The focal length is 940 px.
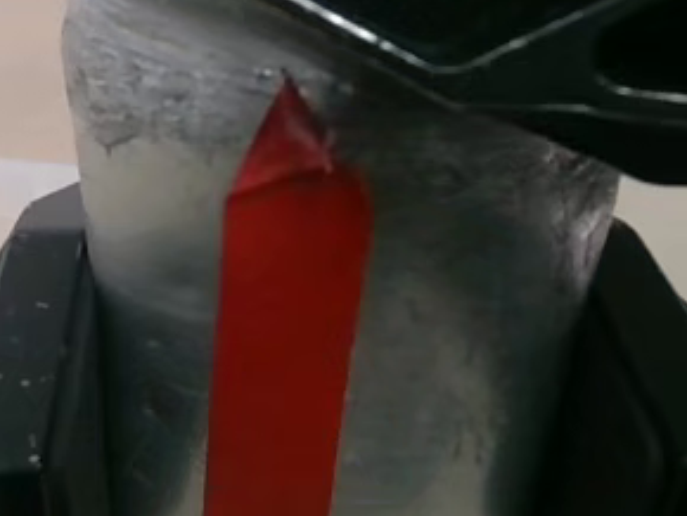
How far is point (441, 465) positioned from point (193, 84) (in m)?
0.03

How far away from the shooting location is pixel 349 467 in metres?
0.07

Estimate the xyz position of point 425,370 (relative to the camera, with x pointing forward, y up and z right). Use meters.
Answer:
(0.068, -0.008, 0.005)

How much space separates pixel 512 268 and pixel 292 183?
0.055 feet

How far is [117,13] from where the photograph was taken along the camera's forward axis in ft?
0.20

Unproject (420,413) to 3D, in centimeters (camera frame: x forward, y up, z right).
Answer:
(7.0, -1.1, 0.5)

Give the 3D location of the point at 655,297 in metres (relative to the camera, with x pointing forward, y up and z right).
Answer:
(0.077, -0.003, 0.024)

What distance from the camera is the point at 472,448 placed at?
73mm

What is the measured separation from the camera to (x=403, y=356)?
0.218ft

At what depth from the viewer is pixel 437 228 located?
0.203 feet

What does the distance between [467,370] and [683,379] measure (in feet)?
0.05

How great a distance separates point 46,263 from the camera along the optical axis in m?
0.07

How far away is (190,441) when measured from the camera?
0.235 feet

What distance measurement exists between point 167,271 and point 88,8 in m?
0.02

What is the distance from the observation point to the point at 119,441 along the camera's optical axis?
7.6 cm

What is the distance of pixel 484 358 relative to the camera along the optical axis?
0.07m

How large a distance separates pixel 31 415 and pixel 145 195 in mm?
16
